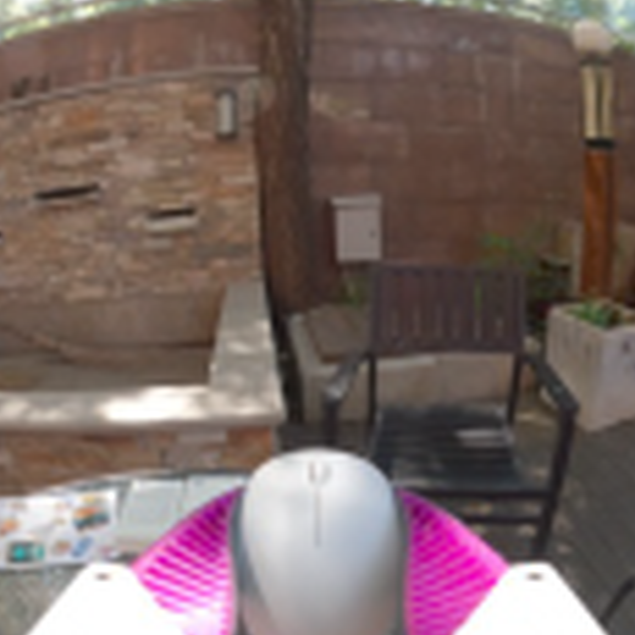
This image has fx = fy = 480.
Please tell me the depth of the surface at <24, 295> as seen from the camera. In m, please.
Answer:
Around 2.964 meters
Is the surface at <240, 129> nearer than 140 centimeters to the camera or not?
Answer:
No
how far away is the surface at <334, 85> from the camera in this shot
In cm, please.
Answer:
Around 310.0 centimeters
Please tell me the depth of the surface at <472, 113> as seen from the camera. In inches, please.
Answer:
Around 128.6 inches
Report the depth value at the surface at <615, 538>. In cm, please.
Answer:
Around 130.5 centimeters
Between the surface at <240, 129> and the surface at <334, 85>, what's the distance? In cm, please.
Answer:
Around 76.8 centimeters
